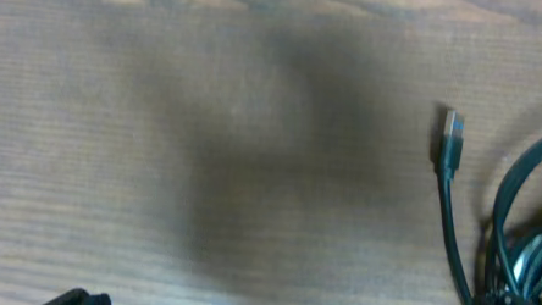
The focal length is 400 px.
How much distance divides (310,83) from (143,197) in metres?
0.111

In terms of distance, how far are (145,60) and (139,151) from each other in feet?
0.178

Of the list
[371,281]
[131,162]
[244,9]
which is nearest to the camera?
[371,281]

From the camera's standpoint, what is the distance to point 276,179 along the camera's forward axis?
8.40 inches

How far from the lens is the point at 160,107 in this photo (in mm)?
227

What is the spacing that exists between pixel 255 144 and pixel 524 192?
0.486 feet

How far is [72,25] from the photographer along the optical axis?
24.2 cm

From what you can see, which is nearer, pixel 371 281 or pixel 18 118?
pixel 371 281

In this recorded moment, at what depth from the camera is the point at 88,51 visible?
0.237 m

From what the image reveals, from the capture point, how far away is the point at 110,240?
8.24 inches

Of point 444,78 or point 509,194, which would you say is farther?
point 444,78

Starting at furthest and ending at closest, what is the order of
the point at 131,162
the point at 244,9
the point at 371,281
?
the point at 244,9
the point at 131,162
the point at 371,281

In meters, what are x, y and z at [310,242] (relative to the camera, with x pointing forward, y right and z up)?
(0.204, 0.021, -0.047)

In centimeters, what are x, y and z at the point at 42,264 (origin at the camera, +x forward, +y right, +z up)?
(20.8, -11.9, -5.8)

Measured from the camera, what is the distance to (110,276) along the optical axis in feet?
0.672

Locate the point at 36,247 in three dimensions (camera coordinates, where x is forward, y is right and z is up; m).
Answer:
(0.210, -0.123, -0.050)

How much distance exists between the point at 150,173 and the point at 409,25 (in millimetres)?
171

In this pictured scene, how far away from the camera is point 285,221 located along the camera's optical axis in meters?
0.208

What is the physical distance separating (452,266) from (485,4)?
0.513 feet

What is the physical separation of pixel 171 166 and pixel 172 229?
34mm

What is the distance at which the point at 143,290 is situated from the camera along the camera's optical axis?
202 mm

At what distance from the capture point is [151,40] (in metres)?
0.237

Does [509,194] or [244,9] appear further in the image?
[244,9]
